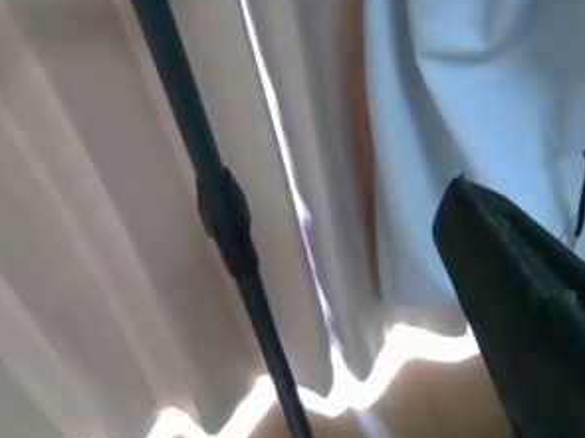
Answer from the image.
Q: Between the surface at column 179, row 347 and the surface at column 526, row 167, which is further from where the shot was taken?
A: The surface at column 179, row 347
Q: Which is more close to camera, the surface at column 233, row 26 or the surface at column 298, row 119?
A: The surface at column 233, row 26
Q: Which is more close to camera, the surface at column 121, row 28 or the surface at column 280, row 117?
A: The surface at column 121, row 28
Q: What depth would a depth sensor at the camera report for the surface at column 387, row 339?
A: 1196 millimetres
Q: Measure the surface at column 298, row 119 to the surface at column 526, row 167, straight line.
A: 285 millimetres
